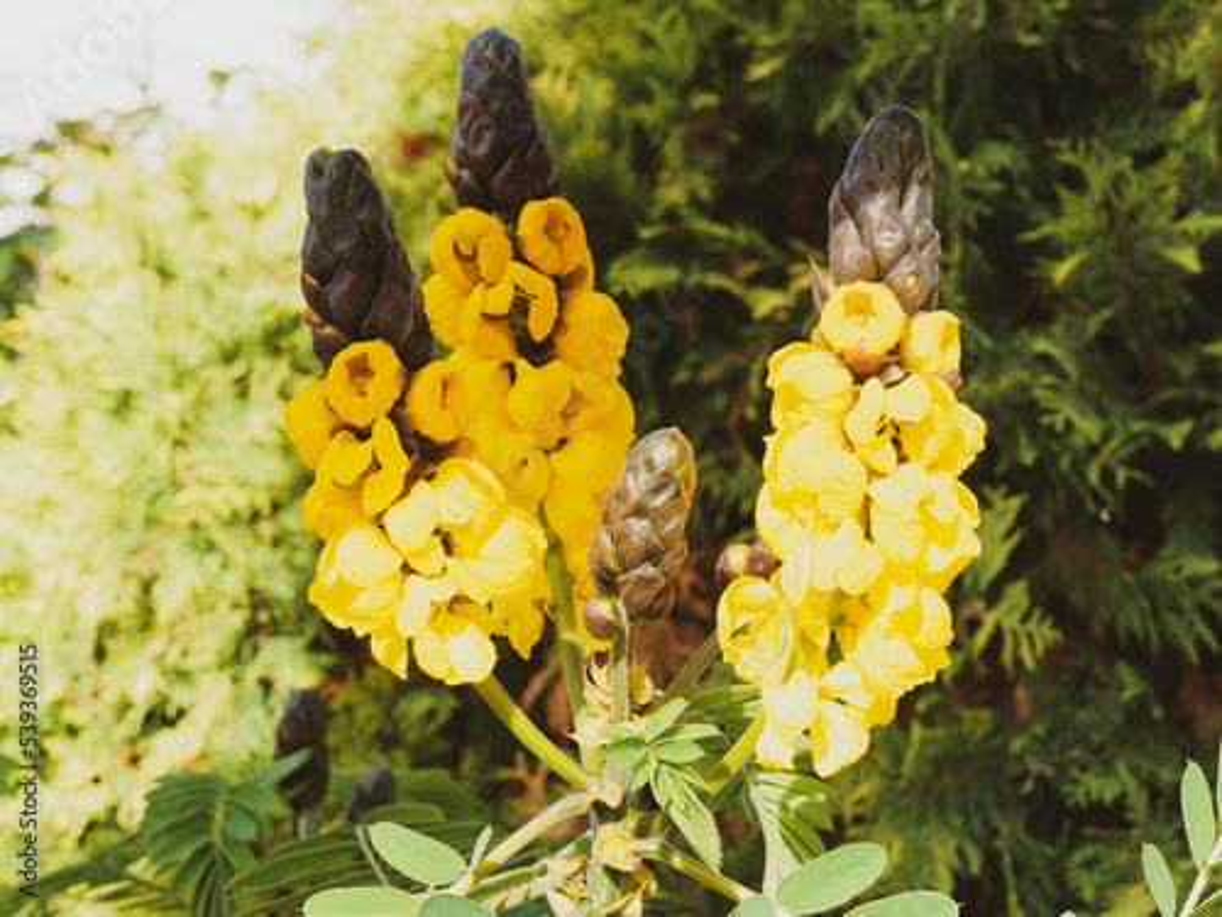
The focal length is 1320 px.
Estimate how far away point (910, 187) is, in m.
0.33
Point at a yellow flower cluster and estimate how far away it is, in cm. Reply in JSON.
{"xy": [856, 526], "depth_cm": 32.5}
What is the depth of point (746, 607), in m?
0.35
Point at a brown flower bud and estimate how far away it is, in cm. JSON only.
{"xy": [885, 213], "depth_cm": 32.0}
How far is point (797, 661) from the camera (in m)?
0.35
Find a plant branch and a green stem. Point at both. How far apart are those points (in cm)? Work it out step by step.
Plant branch: at (524, 839), depth: about 37.1 cm
Green stem: at (568, 639), depth: about 40.0 cm
Offset in the image plane: about 5.4 cm
Depth offset = 40.0 - 37.1 = 2.9 cm
Straight-line distance = sqrt(offset in the image plane^2 + depth offset^2) = sqrt(5.4^2 + 2.9^2) = 6.1 cm
